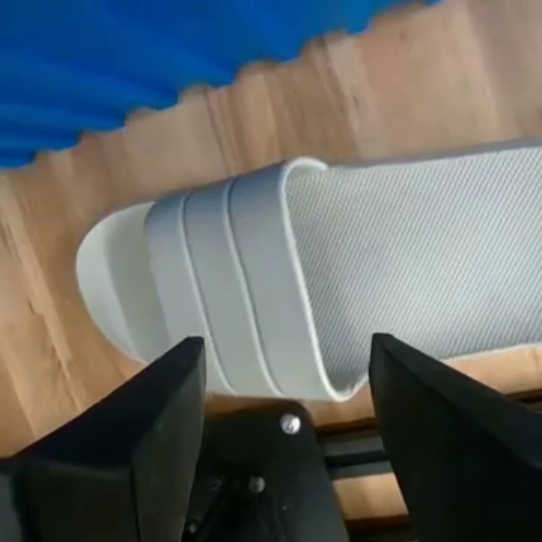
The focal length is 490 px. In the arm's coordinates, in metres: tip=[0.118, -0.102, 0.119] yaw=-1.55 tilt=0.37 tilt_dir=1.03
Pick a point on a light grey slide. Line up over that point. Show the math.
Light grey slide: pixel (402, 258)
Spot straight below the gripper: (355, 270)
Gap right in the picture ≈ 0.020 m
Gap up in the picture ≈ 0.007 m
Picture right, in the arm's axes = (cos(yaw), sin(yaw)) = (cos(-1.55), sin(-1.55)) = (0.021, -1.000)
Picture up, in the arm's axes = (-sin(yaw), cos(yaw)) = (1.000, 0.021)
Move = gap right × picture right + gap up × picture up = 0.020 × (0.021, -1.000) + 0.007 × (1.000, 0.021) = (0.007, -0.020) m
New position = tip + move = (0.118, -0.102) + (0.007, -0.020) = (0.125, -0.122) m
Distance to move = √(0.007² + (-0.020)²) = 0.021 m
Already lined up (within 0.02 m)? 0.021 ≥ 0.02, so no
